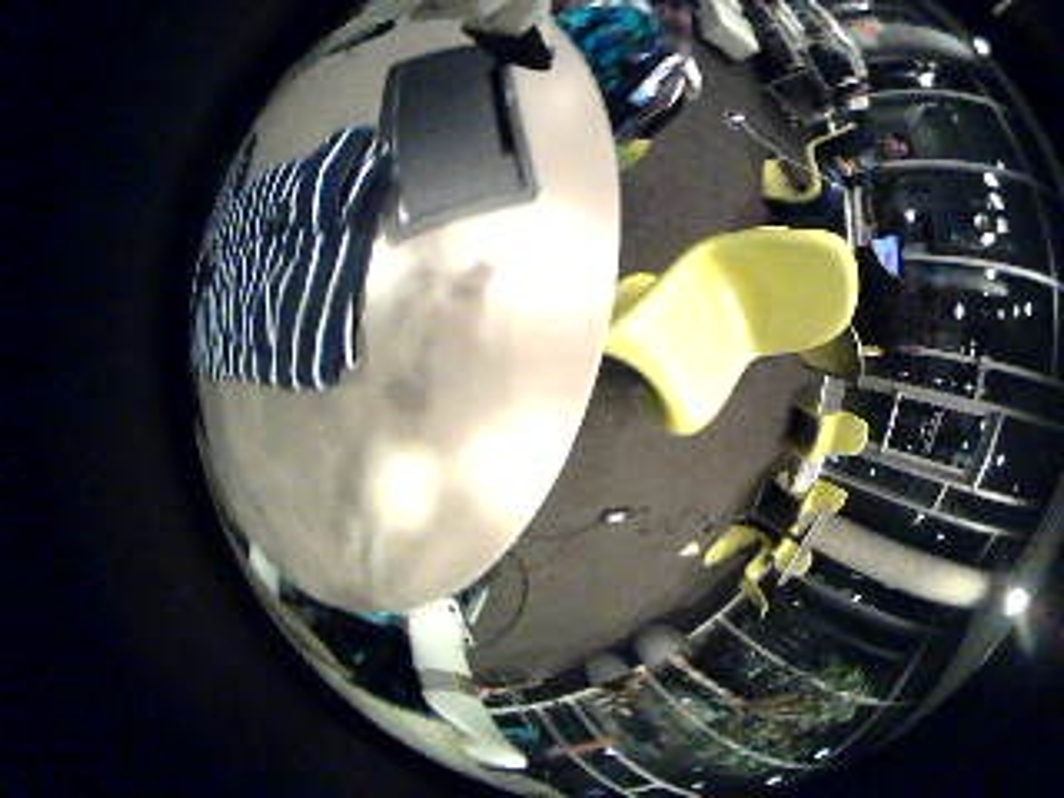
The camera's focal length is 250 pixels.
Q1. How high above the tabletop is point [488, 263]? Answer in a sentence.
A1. Its height is 0.0cm.

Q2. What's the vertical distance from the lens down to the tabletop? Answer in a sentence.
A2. The camera is at 22.7cm.

